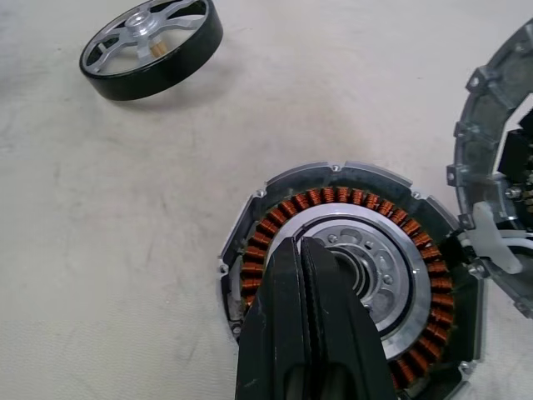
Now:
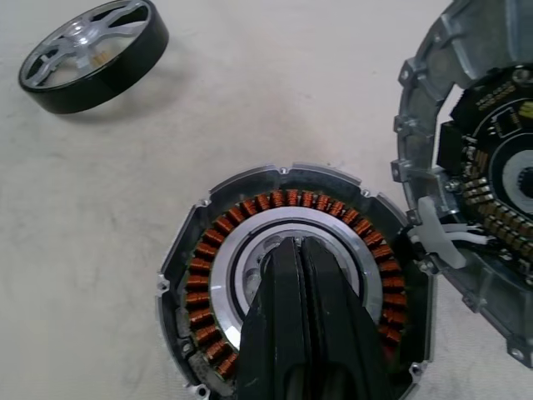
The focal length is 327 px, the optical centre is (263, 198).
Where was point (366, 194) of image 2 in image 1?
[416, 196]
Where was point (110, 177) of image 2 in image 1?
[161, 164]
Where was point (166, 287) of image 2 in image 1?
[225, 271]
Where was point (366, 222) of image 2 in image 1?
[414, 223]
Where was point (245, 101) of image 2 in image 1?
[291, 98]
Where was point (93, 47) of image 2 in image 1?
[152, 38]
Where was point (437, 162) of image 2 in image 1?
[499, 169]
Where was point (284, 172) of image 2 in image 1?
[336, 169]
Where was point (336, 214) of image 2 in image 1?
[386, 213]
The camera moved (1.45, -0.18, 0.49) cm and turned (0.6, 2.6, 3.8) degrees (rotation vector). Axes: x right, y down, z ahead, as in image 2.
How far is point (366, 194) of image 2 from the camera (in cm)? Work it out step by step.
Match in image 1: (416, 196)
Lens distortion: small
Corrected for the turn = (416, 196) rotated by (-0.6, -2.6, -3.8) degrees = (398, 190)
Parallax in x = 398 - 366 = 32 px
Pixels from centre = 398 - 263 = 135 px
Depth = (focal length · move right - pixels from centre · move ahead) / parallax = (327 · 1.45 - 135 · 0.49) / 32 = (474.15 - 66.15) / 32 = 408 / 32 = 12.8 cm
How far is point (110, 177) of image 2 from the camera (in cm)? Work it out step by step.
Match in image 1: (161, 164)
Lens distortion: small
Corrected for the turn = (161, 164) rotated by (-0.6, -2.6, -3.8) degrees = (143, 174)
Parallax in x = 143 - 110 = 33 px
Pixels from centre = 143 - 263 = -120 px
Depth = (focal length · move right - pixels from centre · move ahead) / parallax = (327 · 1.45 - (-120) · 0.49) / 33 = (474.15 - (-58.8)) / 33 = 532.95 / 33 = 16.2 cm
